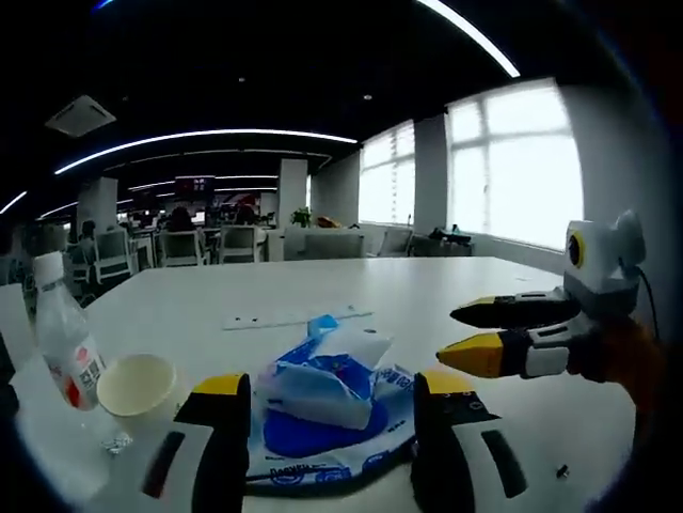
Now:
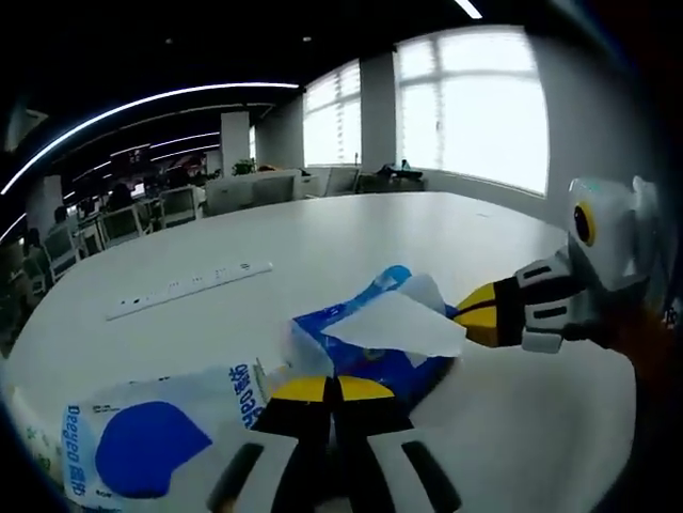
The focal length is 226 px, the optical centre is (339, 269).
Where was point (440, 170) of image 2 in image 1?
[486, 234]
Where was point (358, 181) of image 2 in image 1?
[410, 242]
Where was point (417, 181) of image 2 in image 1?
[466, 245]
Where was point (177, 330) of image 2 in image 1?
hidden
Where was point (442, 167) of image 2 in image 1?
[488, 231]
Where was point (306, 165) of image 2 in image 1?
[360, 220]
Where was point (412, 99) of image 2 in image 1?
[462, 163]
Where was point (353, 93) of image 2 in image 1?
[408, 154]
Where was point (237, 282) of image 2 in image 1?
[340, 319]
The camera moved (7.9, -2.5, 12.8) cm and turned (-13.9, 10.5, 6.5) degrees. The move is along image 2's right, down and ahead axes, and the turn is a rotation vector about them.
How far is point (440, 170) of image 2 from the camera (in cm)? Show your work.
In image 1: (486, 234)
Lens distortion: too large to triangulate
Depth by eye: about 183.7 cm
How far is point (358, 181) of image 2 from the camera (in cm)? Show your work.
In image 1: (410, 242)
Lens distortion: small
With the camera's turn undone = (410, 242) rotated by (13.9, -10.5, -6.5) degrees = (363, 180)
Disparity in x = 363 - 358 = 5 px, too small to triangulate
Depth by eye: about 218.8 cm
